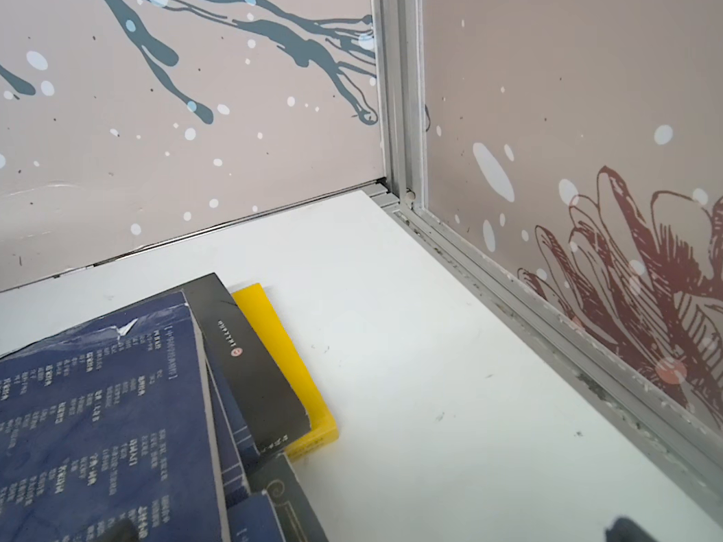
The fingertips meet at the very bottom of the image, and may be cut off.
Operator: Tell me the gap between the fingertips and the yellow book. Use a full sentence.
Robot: The Euclidean distance from the gripper fingertips to the yellow book is 21.0 cm.
